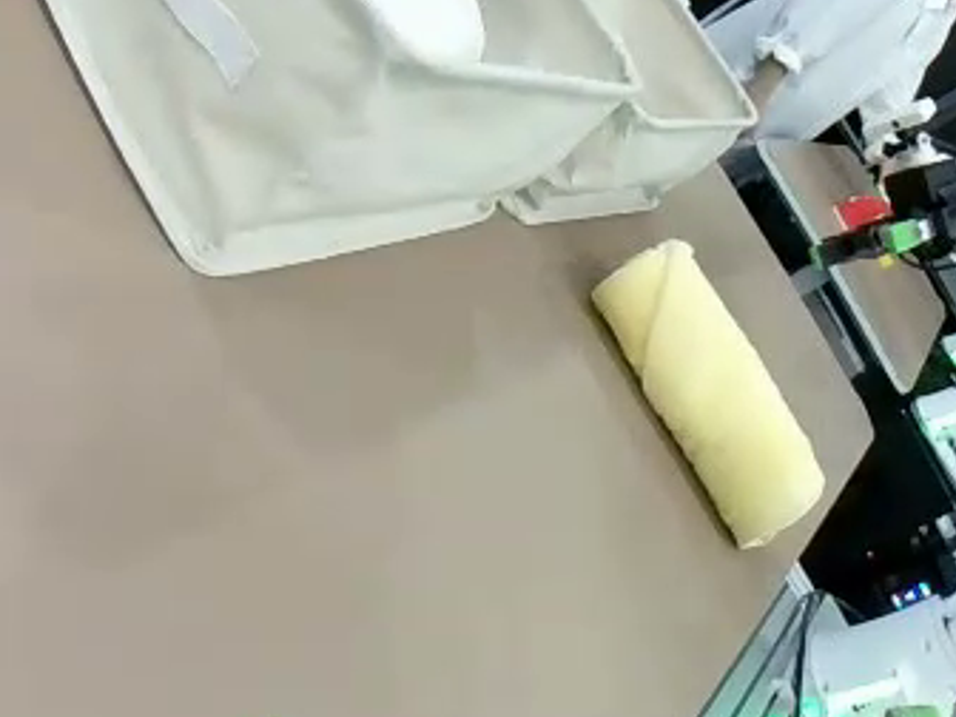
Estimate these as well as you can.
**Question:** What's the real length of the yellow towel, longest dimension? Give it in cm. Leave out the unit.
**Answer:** 20.8

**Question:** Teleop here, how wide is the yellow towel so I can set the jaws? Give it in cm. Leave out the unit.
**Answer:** 8.0

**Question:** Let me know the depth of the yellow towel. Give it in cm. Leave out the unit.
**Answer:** 68.6

